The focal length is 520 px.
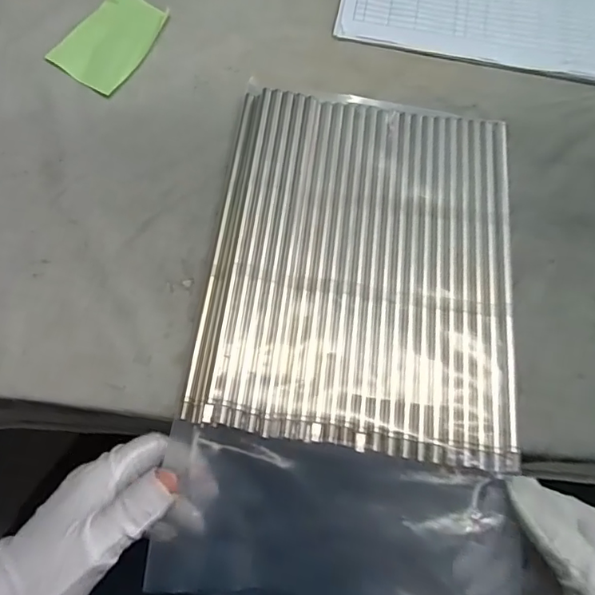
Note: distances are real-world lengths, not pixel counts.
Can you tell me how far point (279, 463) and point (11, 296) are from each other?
19.3 cm

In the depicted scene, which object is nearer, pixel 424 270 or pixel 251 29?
pixel 424 270

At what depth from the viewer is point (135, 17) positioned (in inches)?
15.14

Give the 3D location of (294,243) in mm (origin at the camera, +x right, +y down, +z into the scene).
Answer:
(-3, -34, 322)

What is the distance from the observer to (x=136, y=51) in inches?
14.79

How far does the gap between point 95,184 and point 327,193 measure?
160 mm

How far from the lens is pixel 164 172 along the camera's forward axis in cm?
34.8

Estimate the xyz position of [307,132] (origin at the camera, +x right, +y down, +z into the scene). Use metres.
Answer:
(0.007, -0.115, 0.351)

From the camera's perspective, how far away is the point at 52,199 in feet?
1.09

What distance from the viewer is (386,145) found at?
0.36 m

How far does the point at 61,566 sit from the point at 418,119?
0.34 meters

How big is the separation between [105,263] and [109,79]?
5.98 inches

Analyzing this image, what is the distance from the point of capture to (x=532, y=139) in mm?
381

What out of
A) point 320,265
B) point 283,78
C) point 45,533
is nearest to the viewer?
point 45,533

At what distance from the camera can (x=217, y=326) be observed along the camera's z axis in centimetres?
30.3

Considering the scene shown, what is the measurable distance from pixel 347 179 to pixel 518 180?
116 millimetres

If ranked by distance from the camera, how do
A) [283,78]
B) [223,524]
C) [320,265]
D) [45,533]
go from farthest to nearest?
1. [283,78]
2. [320,265]
3. [223,524]
4. [45,533]

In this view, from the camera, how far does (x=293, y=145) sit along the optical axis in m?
0.34

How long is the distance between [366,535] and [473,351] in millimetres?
117

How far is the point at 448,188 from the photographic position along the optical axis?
0.35 meters

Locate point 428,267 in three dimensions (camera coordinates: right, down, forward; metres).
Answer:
(0.079, -0.020, 0.332)

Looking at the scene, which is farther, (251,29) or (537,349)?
(251,29)

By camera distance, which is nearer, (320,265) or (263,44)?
(320,265)
